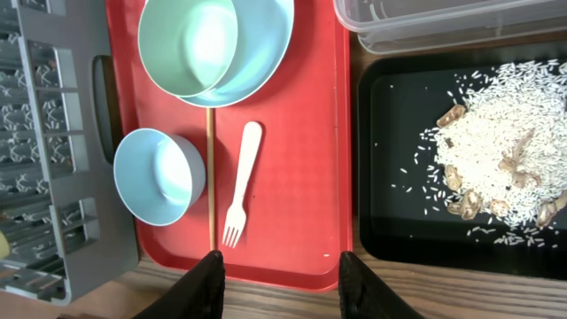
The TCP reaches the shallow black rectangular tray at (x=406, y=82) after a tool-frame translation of 119 millimeters right, 24 millimeters up and 209 millimeters forward.
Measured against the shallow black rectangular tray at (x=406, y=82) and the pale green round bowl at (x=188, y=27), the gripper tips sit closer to the shallow black rectangular tray.
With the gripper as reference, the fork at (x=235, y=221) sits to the left.
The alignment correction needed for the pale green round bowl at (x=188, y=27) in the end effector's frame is 111 millimeters left and 72 millimeters up.
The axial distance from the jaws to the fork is 222 millimeters.
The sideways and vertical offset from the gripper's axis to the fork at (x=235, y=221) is 58 millimeters left and 150 millimeters down.
